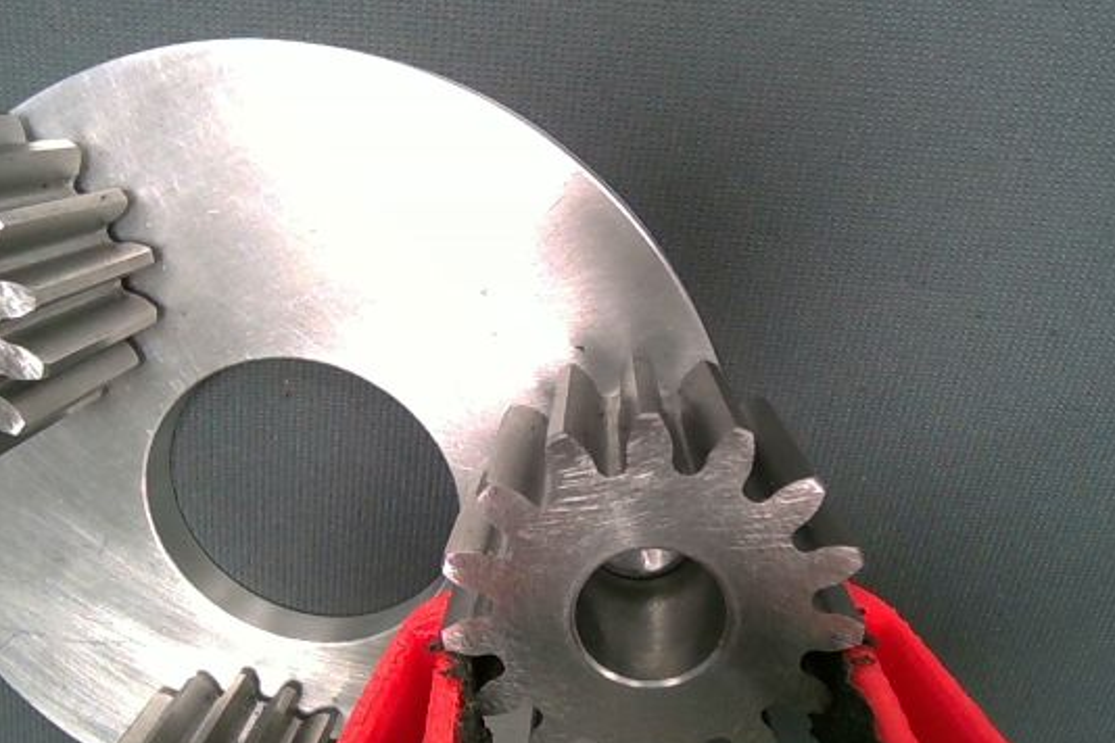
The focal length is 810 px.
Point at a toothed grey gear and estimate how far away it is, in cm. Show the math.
Position in the image: (594, 501)
Edge pixels: (480, 690), (805, 470)
Size in pixels = √((805 − 480)² + (690 − 470)²) = 392 px
True size ≈ 3.8 cm
Depth = focal length × true size ÷ size in pixels = 810 × 3.8 ÷ 392 = 7.9 cm
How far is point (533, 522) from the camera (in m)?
0.07
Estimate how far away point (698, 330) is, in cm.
11.3
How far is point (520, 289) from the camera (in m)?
0.11
